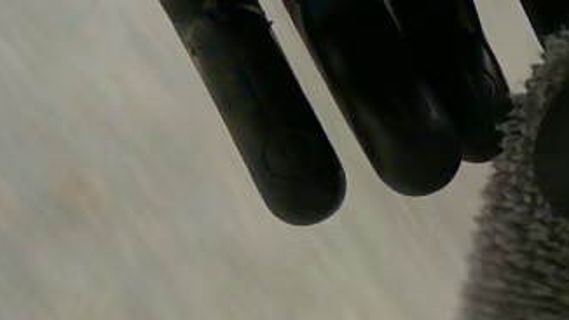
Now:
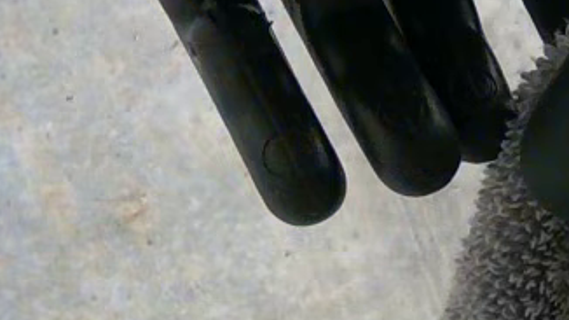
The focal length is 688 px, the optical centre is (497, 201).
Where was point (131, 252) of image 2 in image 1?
[91, 240]
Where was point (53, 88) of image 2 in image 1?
out of view
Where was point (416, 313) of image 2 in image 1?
[399, 248]
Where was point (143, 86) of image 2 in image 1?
[63, 64]
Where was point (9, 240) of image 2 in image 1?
out of view
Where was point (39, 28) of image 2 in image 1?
out of view
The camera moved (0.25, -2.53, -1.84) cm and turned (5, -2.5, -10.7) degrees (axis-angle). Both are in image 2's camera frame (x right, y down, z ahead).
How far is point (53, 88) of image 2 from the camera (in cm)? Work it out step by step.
In image 1: out of view, so can't triangulate
Estimated depth ≈ 60.7 cm
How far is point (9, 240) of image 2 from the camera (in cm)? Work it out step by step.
In image 1: out of view, so can't triangulate
Estimated depth ≈ 58.7 cm
